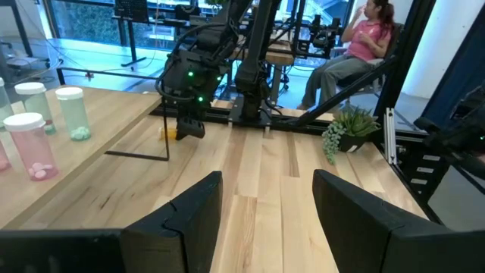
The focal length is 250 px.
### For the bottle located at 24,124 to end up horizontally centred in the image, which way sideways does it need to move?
right

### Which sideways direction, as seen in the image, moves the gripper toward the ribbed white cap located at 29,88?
left

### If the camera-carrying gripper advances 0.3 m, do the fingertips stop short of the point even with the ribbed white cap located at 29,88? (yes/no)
no

